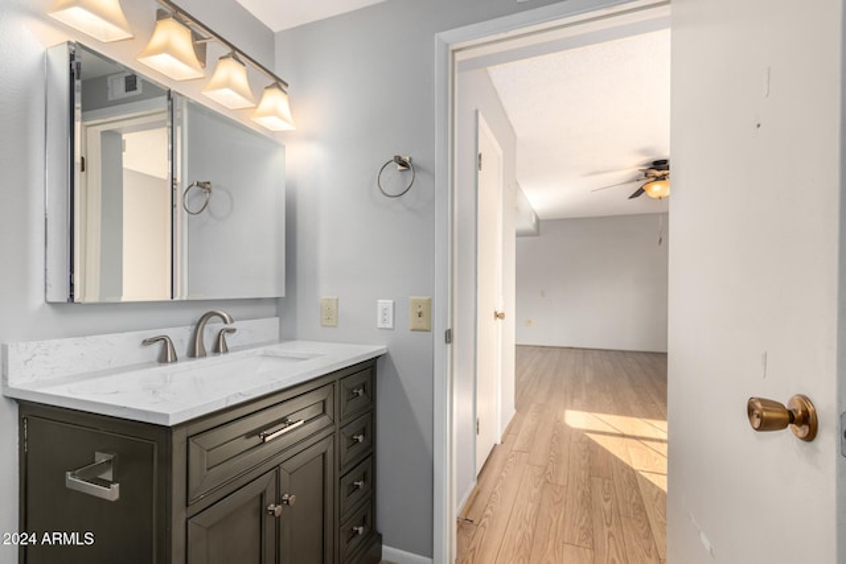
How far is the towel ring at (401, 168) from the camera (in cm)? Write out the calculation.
Opposite edges: (396, 155), (396, 198)
True size ≈ 17.1 cm
Size in pixels = 198 − 155 = 43 px
Focal length ≈ 400 px
Depth = focal length × true size ÷ size in pixels = 400 × 17.1 ÷ 43 = 159.1 cm
